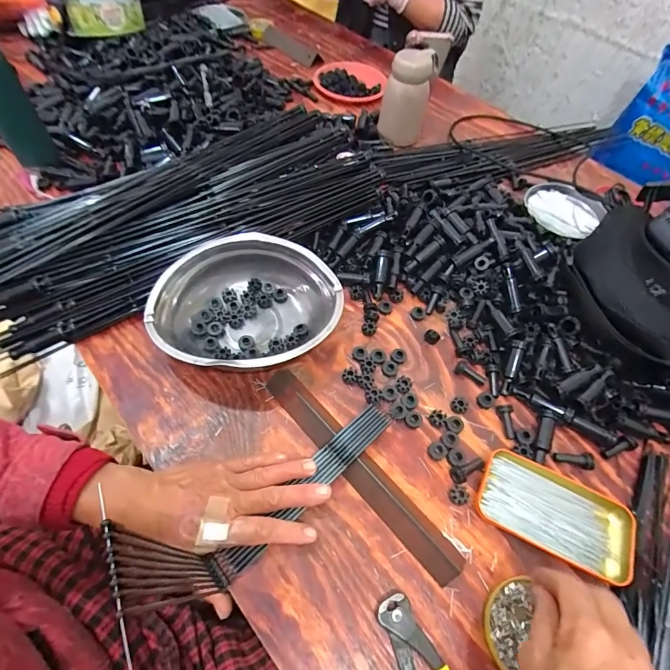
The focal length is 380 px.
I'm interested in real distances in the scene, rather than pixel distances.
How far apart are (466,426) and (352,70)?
0.88 m

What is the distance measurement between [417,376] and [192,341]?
10.91 inches

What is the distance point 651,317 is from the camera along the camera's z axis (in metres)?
0.46

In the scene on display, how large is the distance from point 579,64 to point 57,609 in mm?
2099

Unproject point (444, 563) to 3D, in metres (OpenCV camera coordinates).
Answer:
(0.101, 0.211, 0.354)

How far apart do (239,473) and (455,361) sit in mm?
293

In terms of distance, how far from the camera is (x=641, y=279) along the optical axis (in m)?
0.47

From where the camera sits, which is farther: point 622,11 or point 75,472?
point 622,11

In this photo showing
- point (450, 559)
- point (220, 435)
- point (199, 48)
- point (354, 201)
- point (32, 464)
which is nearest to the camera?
point (32, 464)

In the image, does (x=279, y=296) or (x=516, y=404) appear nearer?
(x=516, y=404)

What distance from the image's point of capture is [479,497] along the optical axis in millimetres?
393

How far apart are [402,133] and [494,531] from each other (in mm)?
699

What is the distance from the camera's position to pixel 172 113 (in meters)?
0.67

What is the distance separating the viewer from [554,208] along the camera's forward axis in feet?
2.23

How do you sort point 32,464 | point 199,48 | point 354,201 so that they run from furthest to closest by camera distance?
point 199,48 → point 354,201 → point 32,464

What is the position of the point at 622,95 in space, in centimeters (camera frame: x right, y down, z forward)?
(108.3, -90.5, 144.7)

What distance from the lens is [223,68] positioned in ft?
2.66

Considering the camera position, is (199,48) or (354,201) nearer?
(354,201)

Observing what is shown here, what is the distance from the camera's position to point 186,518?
34.0 centimetres

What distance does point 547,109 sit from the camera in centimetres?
161.7

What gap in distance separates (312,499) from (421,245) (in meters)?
0.36

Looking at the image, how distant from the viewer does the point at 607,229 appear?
0.52 m

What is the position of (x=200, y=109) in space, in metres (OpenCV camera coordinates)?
(-0.238, -0.397, 0.676)
